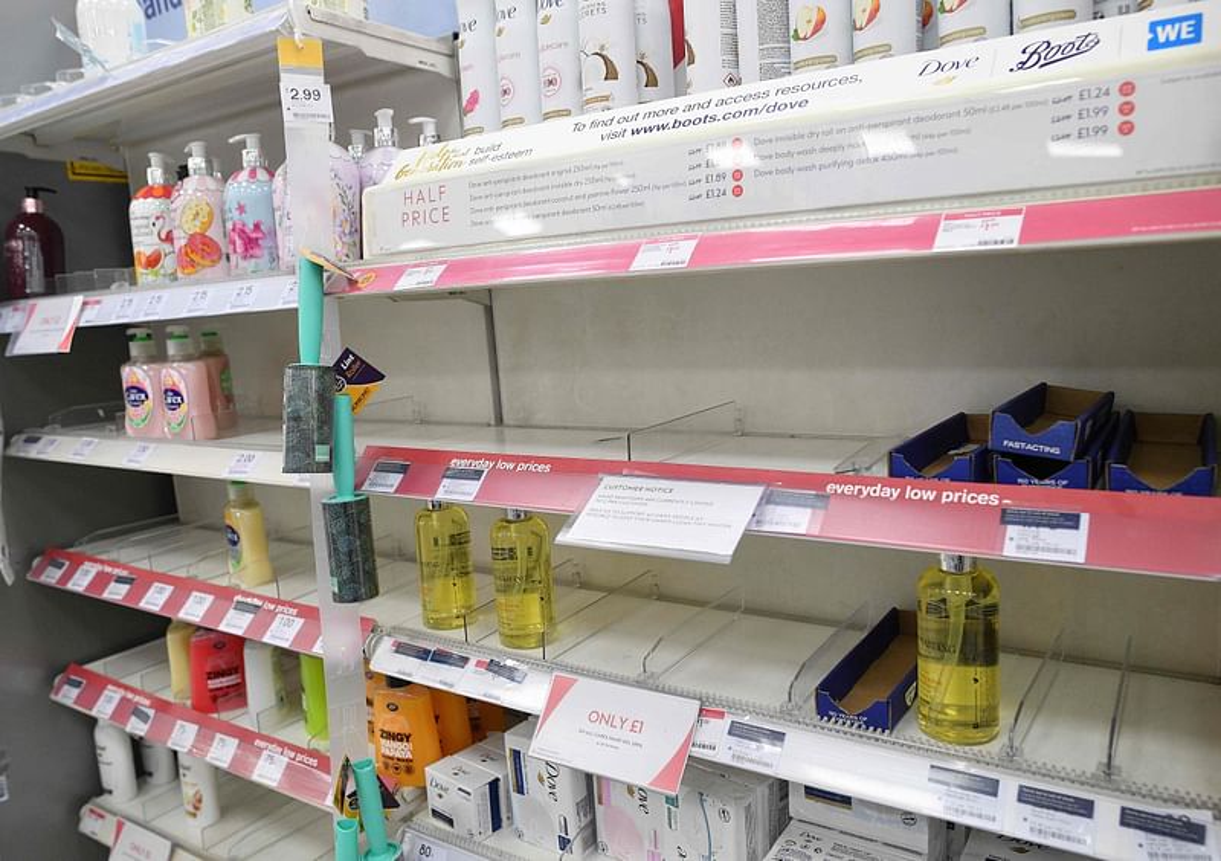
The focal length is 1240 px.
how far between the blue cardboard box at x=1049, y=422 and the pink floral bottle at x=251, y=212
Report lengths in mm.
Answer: approximately 1003 mm
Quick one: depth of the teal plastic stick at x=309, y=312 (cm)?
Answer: approximately 137.0 cm
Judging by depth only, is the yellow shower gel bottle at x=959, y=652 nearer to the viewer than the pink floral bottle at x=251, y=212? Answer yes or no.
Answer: yes
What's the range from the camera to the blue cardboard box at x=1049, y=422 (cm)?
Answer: approximately 122.4 cm
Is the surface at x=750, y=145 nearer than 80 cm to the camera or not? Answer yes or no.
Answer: no
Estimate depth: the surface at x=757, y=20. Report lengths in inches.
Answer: approximately 48.3 in
